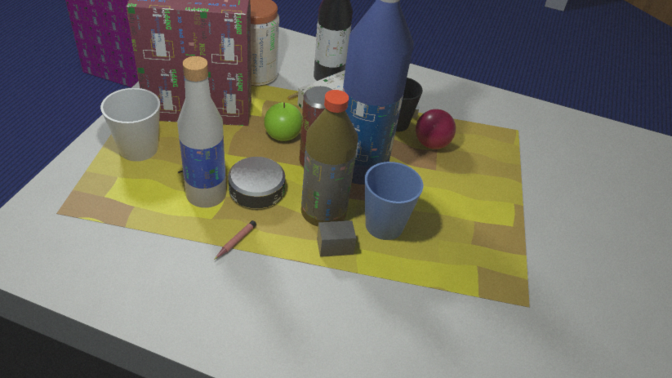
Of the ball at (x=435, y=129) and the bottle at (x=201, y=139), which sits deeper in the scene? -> Looks like the ball.
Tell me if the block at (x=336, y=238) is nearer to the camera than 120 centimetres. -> Yep
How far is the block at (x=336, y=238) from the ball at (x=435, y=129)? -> approx 28.1 centimetres
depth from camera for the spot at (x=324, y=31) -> About 106.6 centimetres from the camera.
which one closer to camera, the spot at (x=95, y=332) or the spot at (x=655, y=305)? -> It looks like the spot at (x=95, y=332) is nearer.
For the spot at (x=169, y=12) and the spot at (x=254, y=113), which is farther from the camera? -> The farther one is the spot at (x=254, y=113).
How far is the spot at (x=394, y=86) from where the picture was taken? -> About 83.5 centimetres from the camera.
